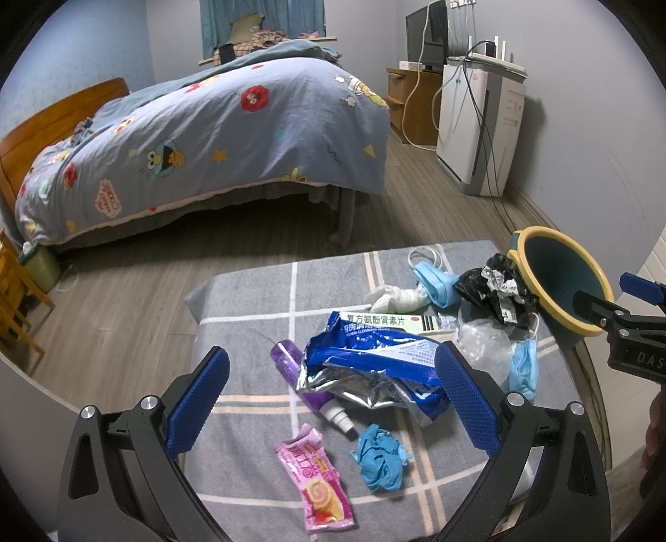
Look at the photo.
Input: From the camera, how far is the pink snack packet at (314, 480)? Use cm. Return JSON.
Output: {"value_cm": 18.5}
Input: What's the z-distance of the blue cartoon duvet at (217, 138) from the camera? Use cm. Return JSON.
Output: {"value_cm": 57.2}
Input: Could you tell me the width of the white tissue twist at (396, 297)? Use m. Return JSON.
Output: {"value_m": 0.035}
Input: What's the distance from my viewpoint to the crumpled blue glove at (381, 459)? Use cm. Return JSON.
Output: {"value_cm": 18.7}
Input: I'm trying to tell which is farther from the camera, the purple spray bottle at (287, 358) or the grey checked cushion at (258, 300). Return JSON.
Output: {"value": "grey checked cushion"}
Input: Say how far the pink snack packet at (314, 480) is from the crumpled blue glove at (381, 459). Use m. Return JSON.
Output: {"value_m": 0.067}
